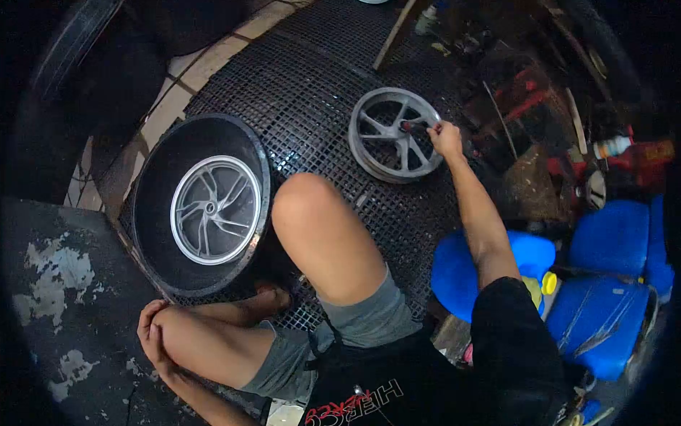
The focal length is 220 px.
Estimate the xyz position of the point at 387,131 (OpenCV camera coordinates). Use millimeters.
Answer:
(163, -283, 729)

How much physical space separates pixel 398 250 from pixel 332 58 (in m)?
0.893

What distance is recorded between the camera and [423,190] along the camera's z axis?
2.757 feet

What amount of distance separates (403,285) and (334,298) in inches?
21.74

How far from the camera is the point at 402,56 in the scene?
0.888 m

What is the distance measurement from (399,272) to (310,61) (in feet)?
3.222

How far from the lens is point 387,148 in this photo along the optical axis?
809 mm

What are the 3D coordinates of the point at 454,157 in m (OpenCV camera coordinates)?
(0.263, -0.128, 0.454)

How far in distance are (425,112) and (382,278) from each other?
0.672m

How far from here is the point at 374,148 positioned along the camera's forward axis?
2.729 feet

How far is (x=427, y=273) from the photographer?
2.641 feet

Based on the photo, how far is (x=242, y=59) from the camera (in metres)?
0.815

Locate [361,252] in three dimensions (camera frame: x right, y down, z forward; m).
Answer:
(0.031, 0.057, 0.318)

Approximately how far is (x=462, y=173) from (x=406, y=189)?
1.336 feet

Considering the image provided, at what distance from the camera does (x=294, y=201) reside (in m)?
0.282

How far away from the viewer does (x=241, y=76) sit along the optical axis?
0.807 meters

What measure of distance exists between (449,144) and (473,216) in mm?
208

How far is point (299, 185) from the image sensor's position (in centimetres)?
28.6
